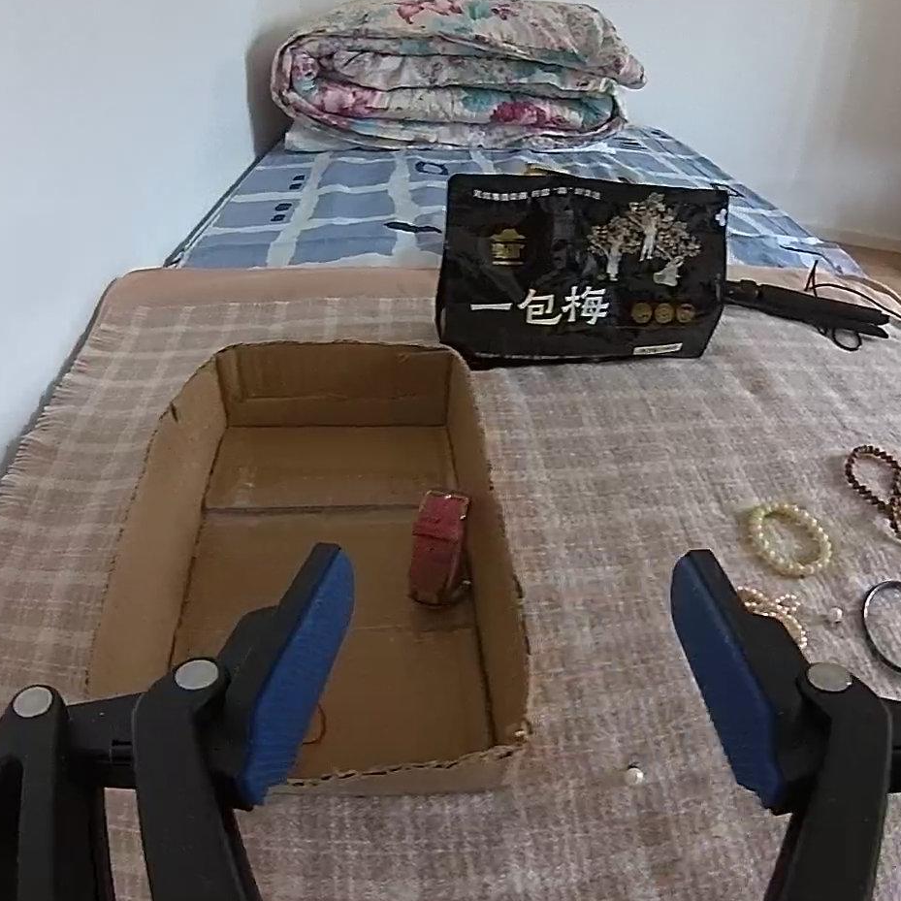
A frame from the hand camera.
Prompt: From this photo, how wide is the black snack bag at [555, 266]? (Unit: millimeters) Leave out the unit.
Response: 144

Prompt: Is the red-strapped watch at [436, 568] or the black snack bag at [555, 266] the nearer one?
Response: red-strapped watch

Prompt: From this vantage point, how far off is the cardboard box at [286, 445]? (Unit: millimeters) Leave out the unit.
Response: 370

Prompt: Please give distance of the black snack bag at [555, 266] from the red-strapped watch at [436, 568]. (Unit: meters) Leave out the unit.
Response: 0.267

